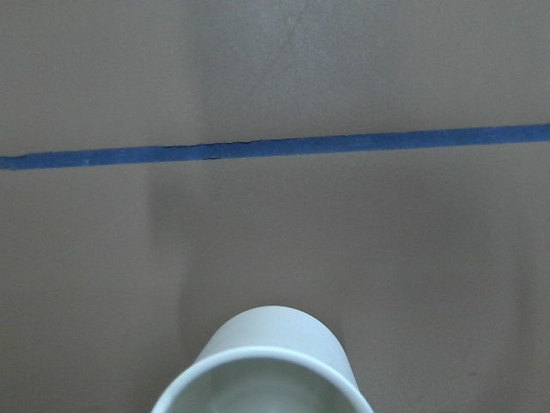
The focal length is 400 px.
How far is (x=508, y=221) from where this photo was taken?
0.748ft

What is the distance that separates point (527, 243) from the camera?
0.747 feet

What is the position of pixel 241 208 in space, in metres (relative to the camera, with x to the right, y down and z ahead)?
(-0.021, 0.002, 0.235)

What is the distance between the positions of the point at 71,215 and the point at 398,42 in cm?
21.9

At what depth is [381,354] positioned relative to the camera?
0.757 feet

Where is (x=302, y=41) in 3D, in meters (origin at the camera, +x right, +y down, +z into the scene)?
(0.016, -0.096, 0.234)

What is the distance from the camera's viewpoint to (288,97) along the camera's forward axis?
0.23 meters

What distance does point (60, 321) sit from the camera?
0.24m

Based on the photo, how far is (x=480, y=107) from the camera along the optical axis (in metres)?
0.23

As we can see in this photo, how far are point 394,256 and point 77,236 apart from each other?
0.619 ft

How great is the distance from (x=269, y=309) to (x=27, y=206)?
15.9cm

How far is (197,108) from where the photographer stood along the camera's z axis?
237 mm

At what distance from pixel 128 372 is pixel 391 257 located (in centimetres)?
17.0

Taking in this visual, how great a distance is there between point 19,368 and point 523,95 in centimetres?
34.1

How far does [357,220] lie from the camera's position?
23.2 cm

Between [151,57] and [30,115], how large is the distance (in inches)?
3.25

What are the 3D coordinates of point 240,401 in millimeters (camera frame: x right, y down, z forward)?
(-21, 115, 233)

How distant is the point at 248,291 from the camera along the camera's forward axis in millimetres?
235
